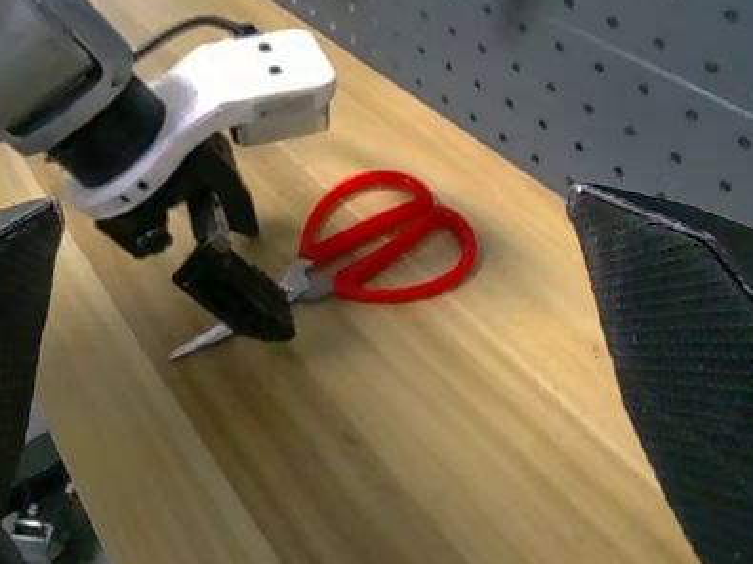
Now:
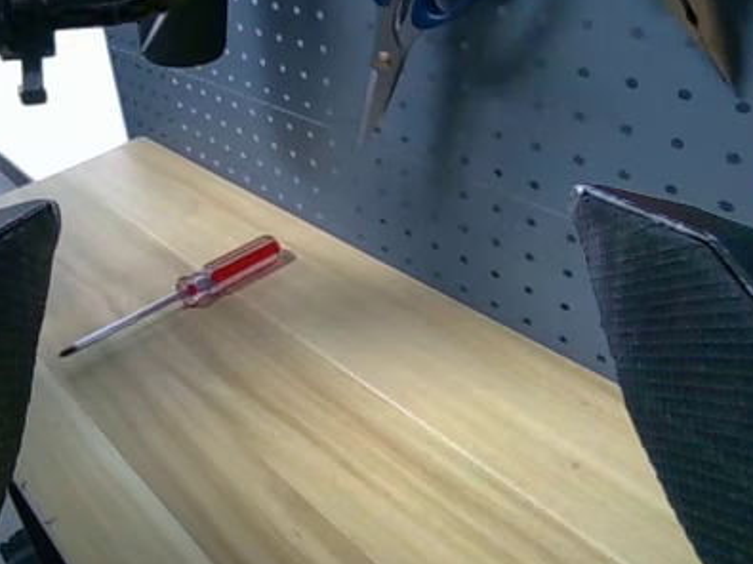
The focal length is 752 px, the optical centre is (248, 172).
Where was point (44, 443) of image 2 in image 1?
hidden
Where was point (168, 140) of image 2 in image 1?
out of view
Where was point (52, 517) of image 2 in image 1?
hidden
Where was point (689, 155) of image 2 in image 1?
out of view
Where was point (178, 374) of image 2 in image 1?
hidden
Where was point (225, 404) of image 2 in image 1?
hidden
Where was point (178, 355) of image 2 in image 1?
hidden
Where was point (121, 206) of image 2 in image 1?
[135, 7]
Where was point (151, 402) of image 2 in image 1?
hidden
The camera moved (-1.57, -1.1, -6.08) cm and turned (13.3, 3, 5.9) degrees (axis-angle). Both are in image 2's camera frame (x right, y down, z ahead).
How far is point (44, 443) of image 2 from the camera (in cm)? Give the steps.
In image 1: hidden, so can't triangulate
Depth ≈ 44.7 cm
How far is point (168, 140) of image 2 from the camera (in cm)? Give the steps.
In image 1: out of view, so can't triangulate
Depth ≈ 78.4 cm
